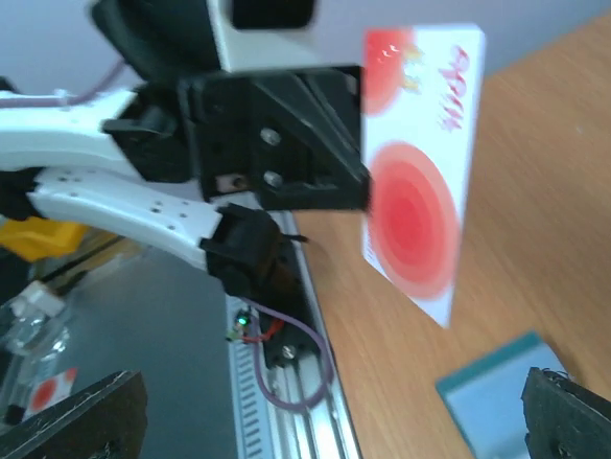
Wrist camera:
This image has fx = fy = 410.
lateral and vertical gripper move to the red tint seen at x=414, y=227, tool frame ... right by 2.5 cm / up by 2.2 cm
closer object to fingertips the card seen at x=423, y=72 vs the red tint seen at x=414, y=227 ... the red tint
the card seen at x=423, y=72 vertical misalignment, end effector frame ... up by 6.7 cm
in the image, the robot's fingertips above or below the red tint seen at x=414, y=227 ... below
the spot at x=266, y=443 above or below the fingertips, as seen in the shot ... below
